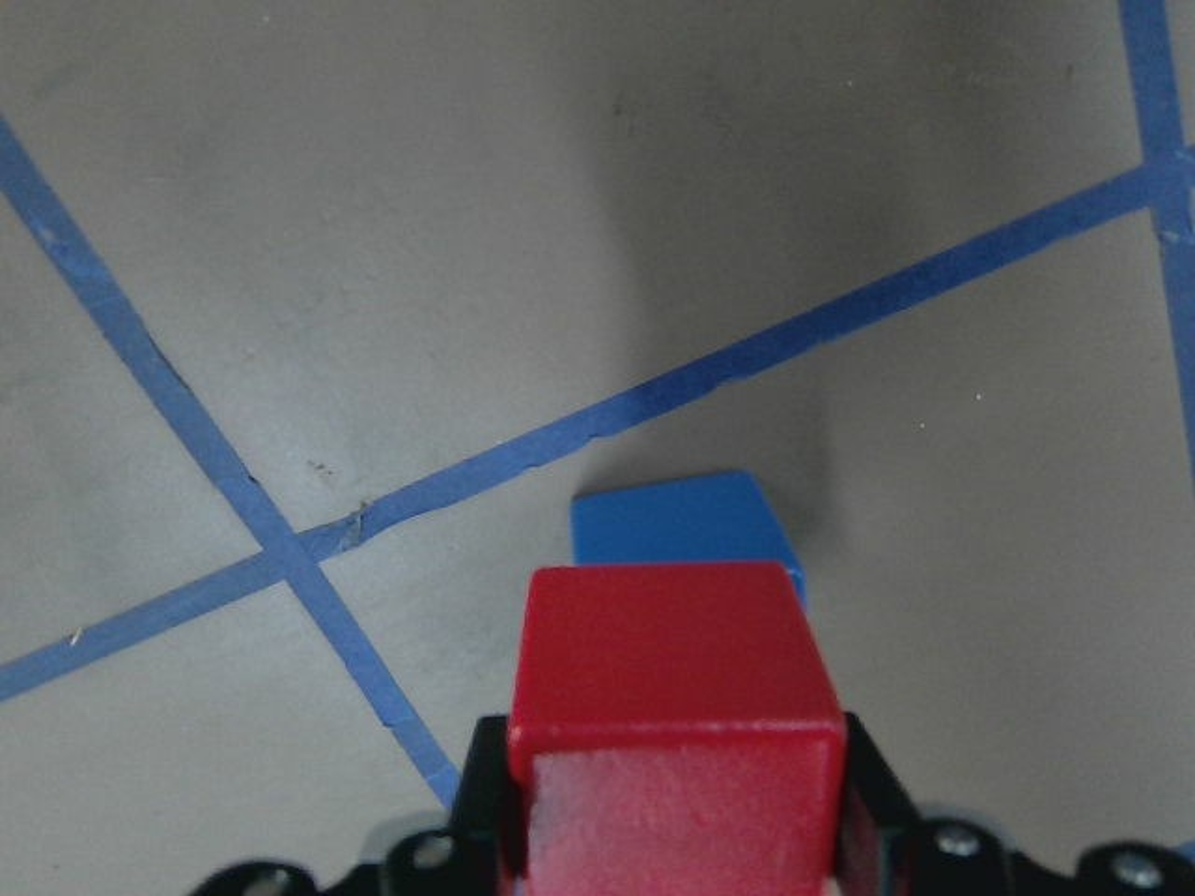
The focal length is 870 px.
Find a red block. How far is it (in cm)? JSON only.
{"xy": [678, 736], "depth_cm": 13.4}
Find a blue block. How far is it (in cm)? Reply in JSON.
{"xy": [702, 518], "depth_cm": 21.0}
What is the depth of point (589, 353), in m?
0.212
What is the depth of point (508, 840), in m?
0.131
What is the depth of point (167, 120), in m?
0.184
